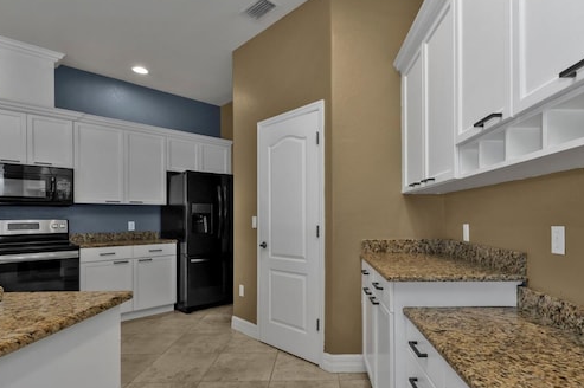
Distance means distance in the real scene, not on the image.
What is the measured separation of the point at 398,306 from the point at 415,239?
1119 mm

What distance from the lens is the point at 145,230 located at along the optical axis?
182 inches

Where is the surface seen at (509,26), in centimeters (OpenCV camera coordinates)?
(73, -56, 105)

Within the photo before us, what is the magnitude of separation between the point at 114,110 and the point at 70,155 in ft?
3.39

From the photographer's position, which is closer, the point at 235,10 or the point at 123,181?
the point at 235,10

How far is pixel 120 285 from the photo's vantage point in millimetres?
3881

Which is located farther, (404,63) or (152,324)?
(152,324)

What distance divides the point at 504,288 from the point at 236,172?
2.79 m

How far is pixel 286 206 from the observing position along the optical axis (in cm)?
295

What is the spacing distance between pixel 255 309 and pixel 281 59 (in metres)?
2.46

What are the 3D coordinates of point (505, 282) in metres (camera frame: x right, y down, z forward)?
(0.98, 0.40, 1.36)

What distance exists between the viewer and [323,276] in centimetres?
260

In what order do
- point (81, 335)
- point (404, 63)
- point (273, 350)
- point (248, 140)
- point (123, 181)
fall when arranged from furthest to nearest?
point (123, 181), point (248, 140), point (273, 350), point (404, 63), point (81, 335)

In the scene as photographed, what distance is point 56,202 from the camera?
373cm

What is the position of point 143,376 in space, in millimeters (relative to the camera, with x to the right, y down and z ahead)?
(-1125, 1415, 2510)

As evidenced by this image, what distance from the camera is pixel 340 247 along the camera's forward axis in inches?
99.5

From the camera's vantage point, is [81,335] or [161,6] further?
[161,6]

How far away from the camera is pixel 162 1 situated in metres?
3.09

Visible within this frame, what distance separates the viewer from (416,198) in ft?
8.18

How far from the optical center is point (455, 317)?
3.94 ft

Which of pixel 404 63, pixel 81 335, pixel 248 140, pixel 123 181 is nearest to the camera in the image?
pixel 81 335

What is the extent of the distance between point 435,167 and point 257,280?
209 centimetres

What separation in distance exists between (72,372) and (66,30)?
12.0ft
